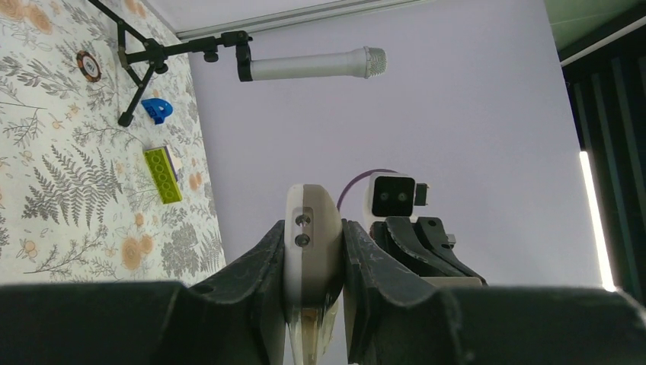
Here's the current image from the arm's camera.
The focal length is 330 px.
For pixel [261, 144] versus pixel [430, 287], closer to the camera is pixel [430, 287].
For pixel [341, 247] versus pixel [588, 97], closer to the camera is pixel [341, 247].
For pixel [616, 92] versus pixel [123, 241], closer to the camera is pixel [123, 241].
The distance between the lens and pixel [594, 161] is 82.7 inches.
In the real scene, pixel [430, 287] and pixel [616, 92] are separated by 103.1 inches, point to point.
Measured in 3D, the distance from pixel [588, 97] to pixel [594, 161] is 16.3 inches.
